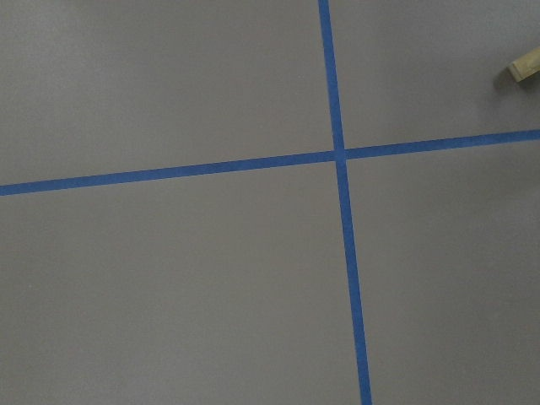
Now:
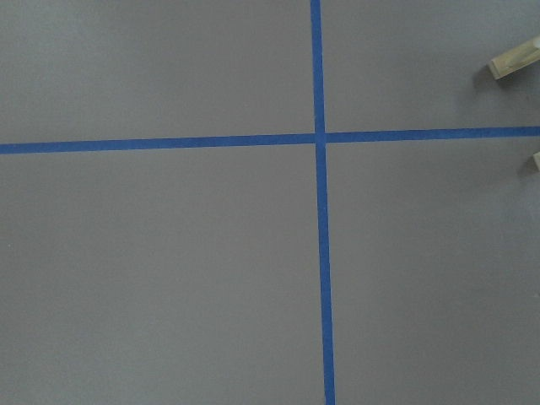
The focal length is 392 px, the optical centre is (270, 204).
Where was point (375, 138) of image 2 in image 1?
[397, 151]
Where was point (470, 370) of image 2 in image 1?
[514, 386]
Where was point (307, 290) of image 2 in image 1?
[338, 313]
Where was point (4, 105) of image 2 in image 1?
[16, 145]
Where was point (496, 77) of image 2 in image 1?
[518, 79]
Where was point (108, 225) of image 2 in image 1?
[129, 259]
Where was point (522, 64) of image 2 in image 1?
out of view
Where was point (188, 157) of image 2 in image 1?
[206, 184]
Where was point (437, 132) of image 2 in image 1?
[460, 141]
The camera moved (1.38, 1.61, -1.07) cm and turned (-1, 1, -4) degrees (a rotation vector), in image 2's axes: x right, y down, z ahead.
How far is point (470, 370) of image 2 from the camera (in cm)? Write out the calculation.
In image 1: (514, 386)
Lens distortion: small
Corrected for the turn = (514, 386) rotated by (1, -1, 4) degrees = (490, 392)
Parallax in y = 392 − 370 = 22 px
Pixels from centre = 392 − 204 = 188 px
Depth = (focal length × move down − pixels from centre × move ahead) ÷ parallax = (392 × 1.61 − 188 × (-1.07)) ÷ 22 = (631.12 − (-201.16)) ÷ 22 = 832.28 ÷ 22 = 37.8 cm
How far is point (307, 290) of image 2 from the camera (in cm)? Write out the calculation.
In image 1: (338, 313)
Lens distortion: small
Corrected for the turn = (338, 313) rotated by (1, -1, 4) degrees = (323, 310)
Parallax in y = 310 − 290 = 20 px
Pixels from centre = 310 − 204 = 106 px
Depth = (focal length × move down − pixels from centre × move ahead) ÷ parallax = (392 × 1.61 − 106 × (-1.07)) ÷ 20 = (631.12 − (-113.42)) ÷ 20 = 744.54 ÷ 20 = 37.2 cm
